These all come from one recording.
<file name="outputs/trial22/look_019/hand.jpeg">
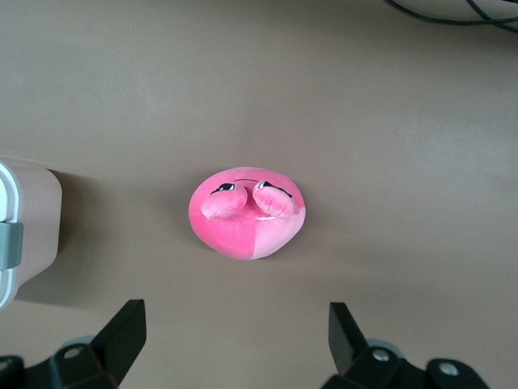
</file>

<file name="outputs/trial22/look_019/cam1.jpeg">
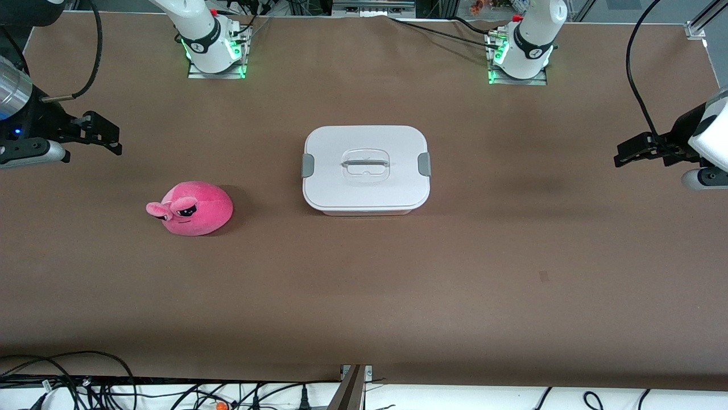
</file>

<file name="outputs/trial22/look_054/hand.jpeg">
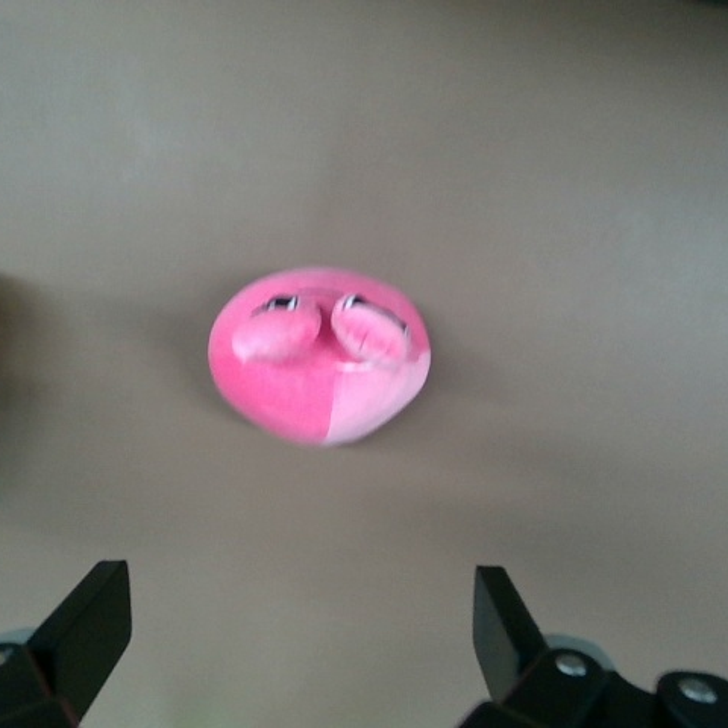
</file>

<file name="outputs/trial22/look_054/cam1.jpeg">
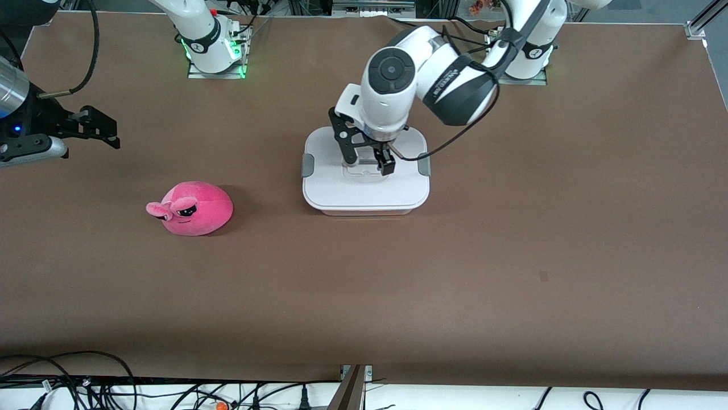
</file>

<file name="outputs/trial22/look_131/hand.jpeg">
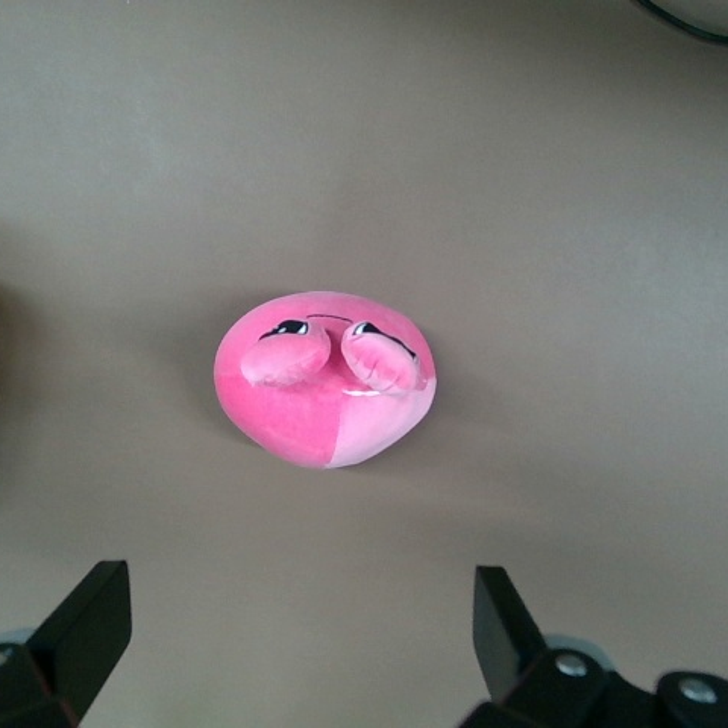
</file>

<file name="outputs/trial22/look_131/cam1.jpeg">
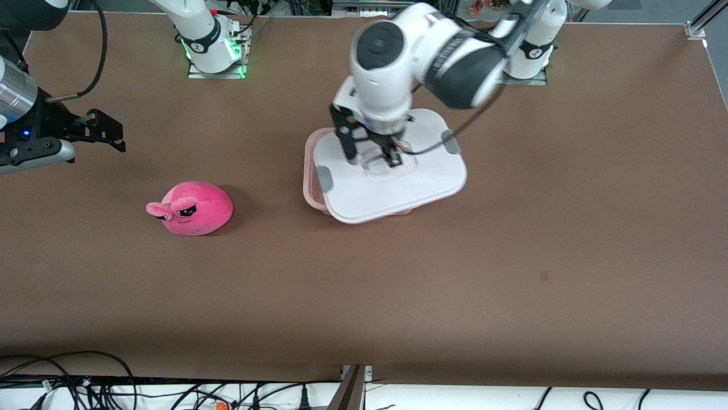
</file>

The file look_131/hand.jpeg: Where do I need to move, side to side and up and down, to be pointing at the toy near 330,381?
Right by 0.2 cm and up by 2.1 cm.

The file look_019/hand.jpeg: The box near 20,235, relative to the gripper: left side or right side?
Left.

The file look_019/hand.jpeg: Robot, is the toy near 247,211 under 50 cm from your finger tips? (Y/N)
Y.

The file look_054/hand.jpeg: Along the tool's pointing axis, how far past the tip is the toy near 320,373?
Approximately 25.7 cm.

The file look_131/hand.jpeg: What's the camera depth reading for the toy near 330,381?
Approximately 40.8 cm.

